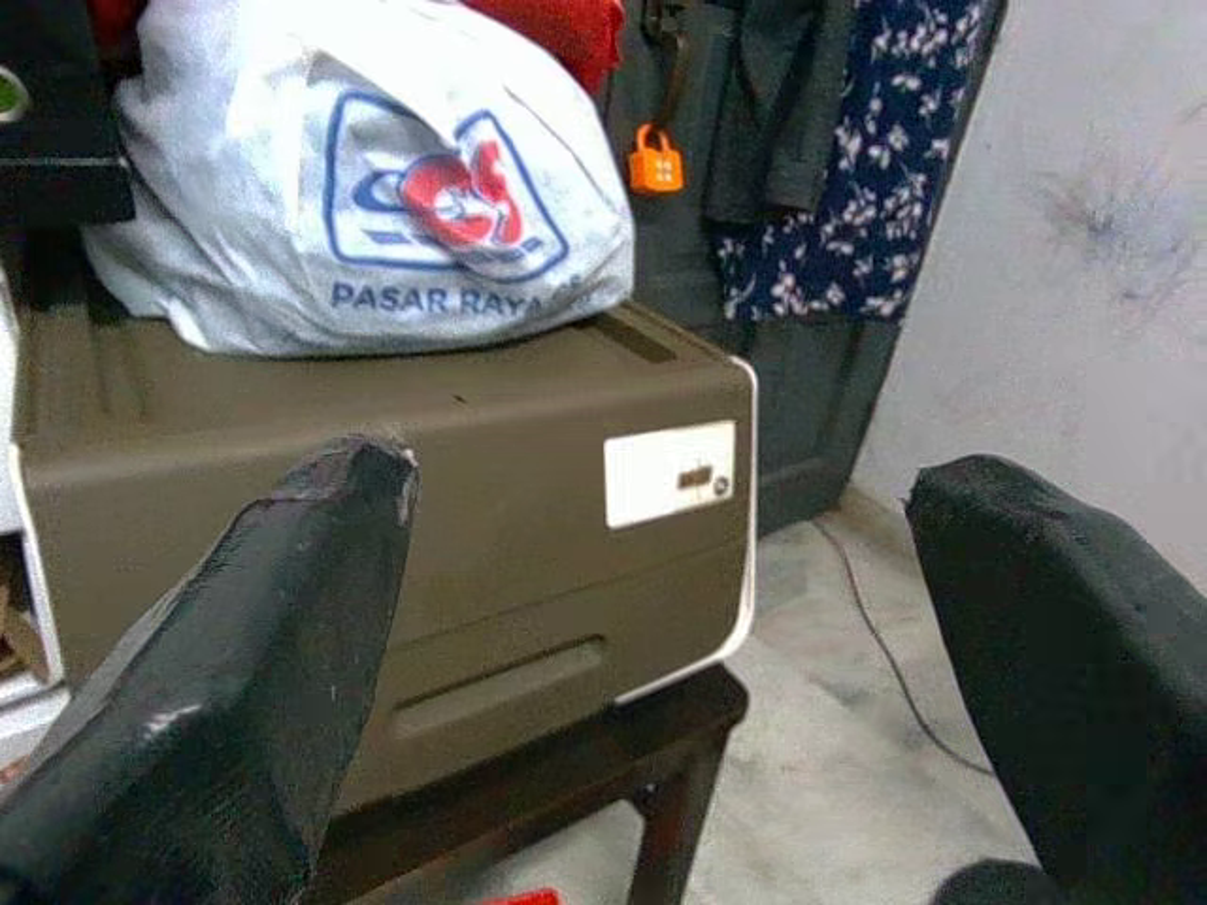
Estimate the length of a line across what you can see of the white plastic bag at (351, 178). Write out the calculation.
Physical size ≈ 28.9 cm
Opposite edges: (134, 178), (621, 178)
Size in the image = 621 − 134 = 487 px
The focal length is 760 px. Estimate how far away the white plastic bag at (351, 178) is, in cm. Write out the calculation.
Distance = focal length × physical size ÷ size in the image = 760 × 28.9 ÷ 487 = 45.1 cm
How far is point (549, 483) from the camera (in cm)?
40.8
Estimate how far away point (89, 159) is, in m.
0.366
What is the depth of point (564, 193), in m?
0.477
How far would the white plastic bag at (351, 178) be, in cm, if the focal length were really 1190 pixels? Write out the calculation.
Distance = focal length × physical size ÷ size in the image = 1190 × 28.9 ÷ 487 = 70.6 cm
